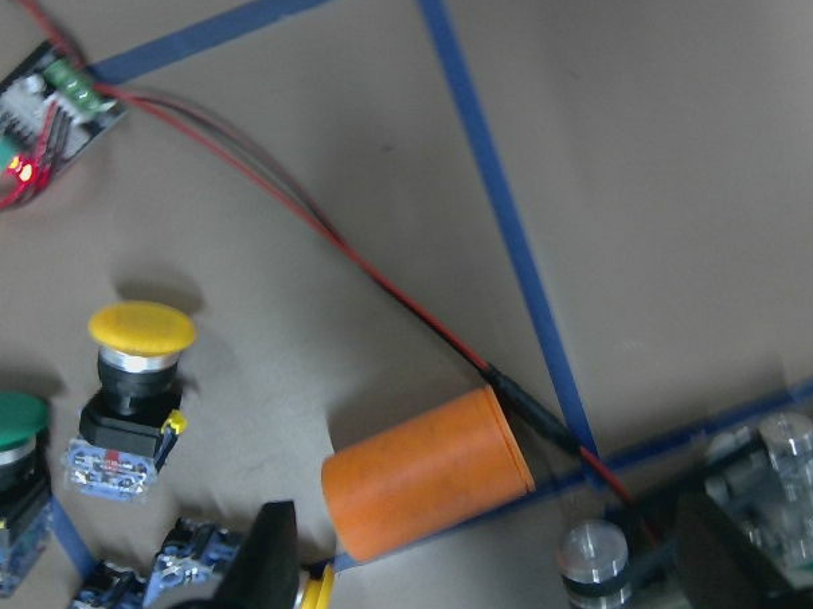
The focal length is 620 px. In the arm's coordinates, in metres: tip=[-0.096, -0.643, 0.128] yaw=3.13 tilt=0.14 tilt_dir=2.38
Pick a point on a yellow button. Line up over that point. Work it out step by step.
Yellow button: at (129, 327)
Going straight down, the gripper lands at: (434, 359)
Gap right in the picture ≈ -0.118 m
Gap up in the picture ≈ 0.030 m
Picture right, in the arm's axes = (cos(yaw), sin(yaw)) = (cos(3.13), sin(3.13)) = (-1.000, 0.012)
Picture up, in the arm's axes = (-sin(yaw), cos(yaw)) = (-0.012, -1.000)
Move = gap right × picture right + gap up × picture up = -0.118 × (-1.000, 0.012) + 0.030 × (-0.012, -1.000) = (0.118, -0.031) m
New position = tip + move = (-0.096, -0.643) + (0.118, -0.031) = (0.022, -0.674) m
Distance to move = √(0.118² + (-0.031)²) = 0.122 m
Already lined up (within 0.02 m)? 0.122 ≥ 0.02, so no
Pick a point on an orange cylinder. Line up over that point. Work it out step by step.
Orange cylinder: at (449, 464)
Going straight down, the gripper lands at: (434, 359)
Gap right in the picture ≈ 0.002 m
Gap up in the picture ≈ -0.032 m
Picture right, in the arm's axes = (cos(yaw), sin(yaw)) = (cos(3.13), sin(3.13)) = (-1.000, 0.012)
Picture up, in the arm's axes = (-sin(yaw), cos(yaw)) = (-0.012, -1.000)
Move = gap right × picture right + gap up × picture up = 0.002 × (-1.000, 0.012) + (-0.032) × (-0.012, -1.000) = (-0.002, 0.032) m
New position = tip + move = (-0.096, -0.643) + (-0.002, 0.032) = (-0.098, -0.611) m
Distance to move = √((-0.002)² + 0.032²) = 0.032 m
Already lined up (within 0.02 m)? 0.032 ≥ 0.02, so no
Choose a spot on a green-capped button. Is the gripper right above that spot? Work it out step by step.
Green-capped button: at (22, 410)
Going straight down, the gripper lands at: (434, 359)
Gap right in the picture ≈ -0.172 m
Gap up in the picture ≈ -0.008 m
Picture right, in the arm's axes = (cos(yaw), sin(yaw)) = (cos(3.13), sin(3.13)) = (-1.000, 0.012)
Picture up, in the arm's axes = (-sin(yaw), cos(yaw)) = (-0.012, -1.000)
Move = gap right × picture right + gap up × picture up = -0.172 × (-1.000, 0.012) + (-0.008) × (-0.012, -1.000) = (0.172, 0.006) m
New position = tip + move = (-0.096, -0.643) + (0.172, 0.006) = (0.076, -0.637) m
Distance to move = √(0.172² + 0.006²) = 0.172 m
Lined up (within 0.02 m)? 0.172 ≥ 0.02, so no
